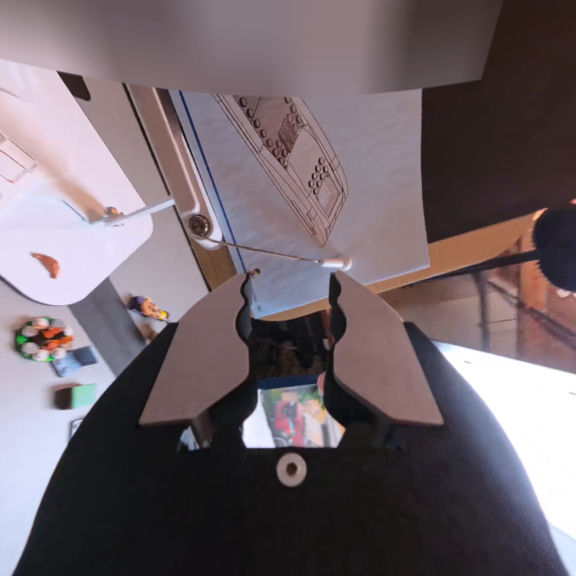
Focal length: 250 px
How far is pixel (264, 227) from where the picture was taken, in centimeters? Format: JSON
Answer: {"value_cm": 14.9}
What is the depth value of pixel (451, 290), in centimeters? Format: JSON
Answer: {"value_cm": 354.3}
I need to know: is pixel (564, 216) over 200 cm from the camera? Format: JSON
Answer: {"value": false}
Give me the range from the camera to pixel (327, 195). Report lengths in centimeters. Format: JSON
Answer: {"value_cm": 14.8}
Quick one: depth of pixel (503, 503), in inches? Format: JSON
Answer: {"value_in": 1.8}
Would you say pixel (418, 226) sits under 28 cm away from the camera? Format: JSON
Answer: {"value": true}
